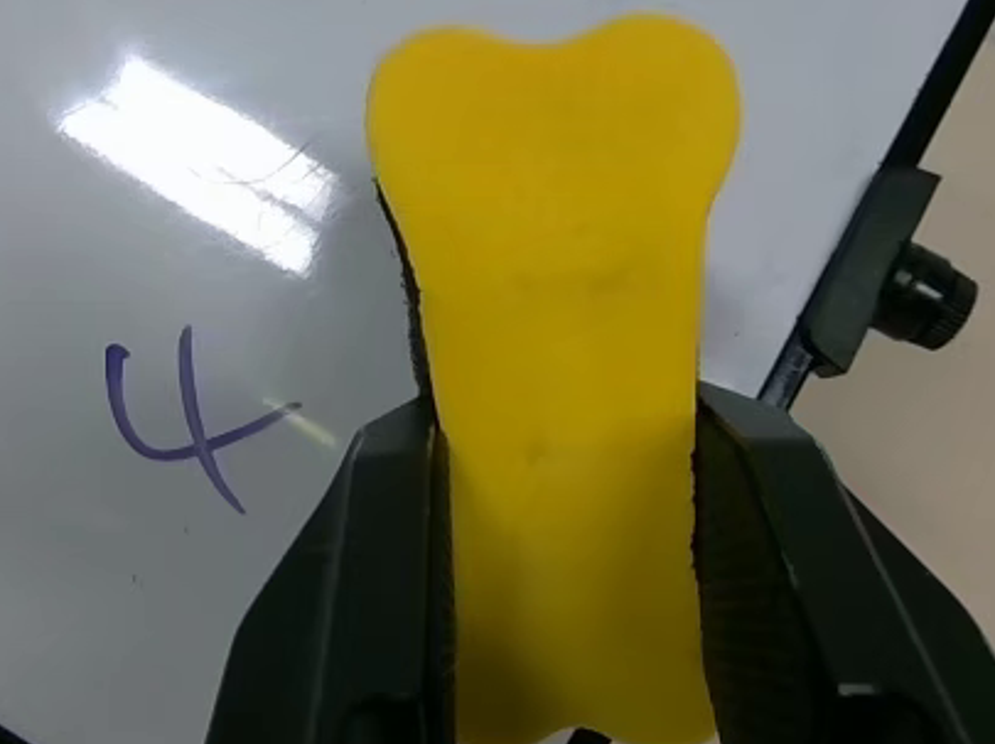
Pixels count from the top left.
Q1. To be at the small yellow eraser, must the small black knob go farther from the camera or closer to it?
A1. closer

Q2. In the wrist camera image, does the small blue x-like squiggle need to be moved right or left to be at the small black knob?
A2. right

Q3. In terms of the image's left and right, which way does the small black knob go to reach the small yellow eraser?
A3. left

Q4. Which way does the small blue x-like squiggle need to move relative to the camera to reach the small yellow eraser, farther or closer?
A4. closer

